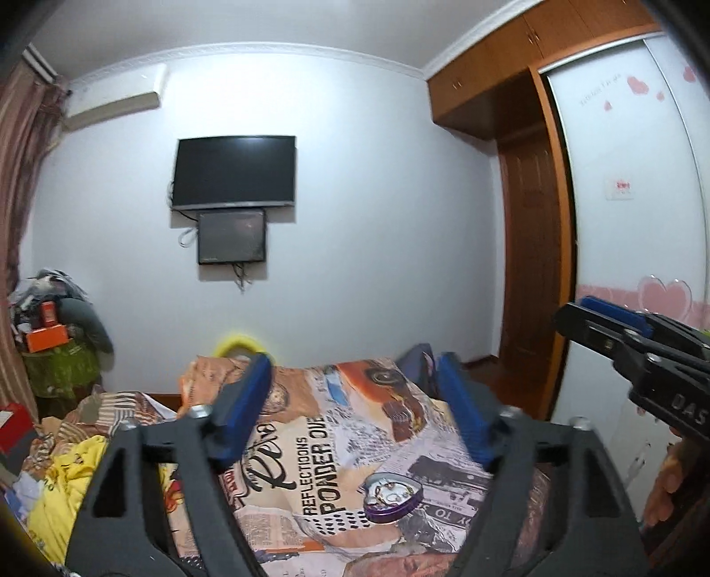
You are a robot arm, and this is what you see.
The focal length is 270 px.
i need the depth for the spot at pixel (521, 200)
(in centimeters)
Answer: 185.9 centimeters
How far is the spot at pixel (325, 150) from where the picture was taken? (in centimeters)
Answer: 158.3 centimeters
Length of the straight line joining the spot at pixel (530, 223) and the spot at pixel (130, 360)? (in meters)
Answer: 3.026 meters
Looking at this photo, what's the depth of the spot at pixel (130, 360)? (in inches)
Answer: 48.8 inches
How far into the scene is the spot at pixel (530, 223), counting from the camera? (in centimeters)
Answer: 181.0 centimeters
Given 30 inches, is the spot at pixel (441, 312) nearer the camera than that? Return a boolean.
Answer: false
